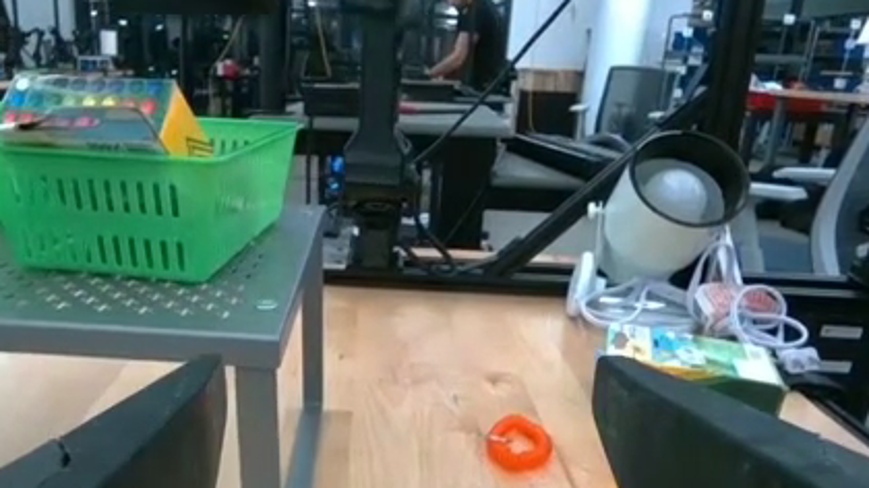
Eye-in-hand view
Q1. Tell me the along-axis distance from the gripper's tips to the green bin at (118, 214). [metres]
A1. 0.179 metres

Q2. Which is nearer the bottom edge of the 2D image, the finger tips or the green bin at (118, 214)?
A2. the finger tips

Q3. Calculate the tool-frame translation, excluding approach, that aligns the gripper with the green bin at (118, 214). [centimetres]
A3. left: 11.0 centimetres, then down: 2.3 centimetres

